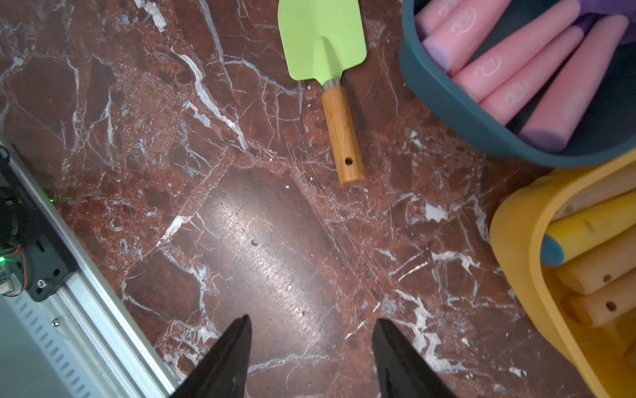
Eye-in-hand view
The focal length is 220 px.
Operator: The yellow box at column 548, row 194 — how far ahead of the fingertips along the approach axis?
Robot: roughly 6.8 cm
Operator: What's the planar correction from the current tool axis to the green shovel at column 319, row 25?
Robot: right: 0.6 cm / up: 13.0 cm
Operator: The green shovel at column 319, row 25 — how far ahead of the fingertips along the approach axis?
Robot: roughly 19.0 cm
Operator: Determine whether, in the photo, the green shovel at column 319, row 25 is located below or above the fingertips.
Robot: above
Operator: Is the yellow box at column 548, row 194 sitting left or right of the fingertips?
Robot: right
